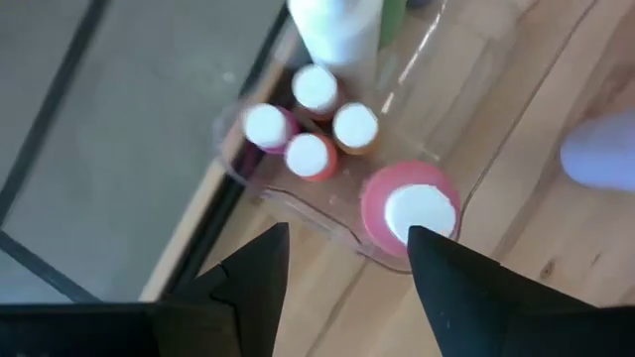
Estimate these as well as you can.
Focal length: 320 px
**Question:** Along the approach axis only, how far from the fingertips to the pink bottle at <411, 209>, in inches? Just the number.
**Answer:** 1.0

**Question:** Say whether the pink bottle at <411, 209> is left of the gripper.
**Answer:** No.

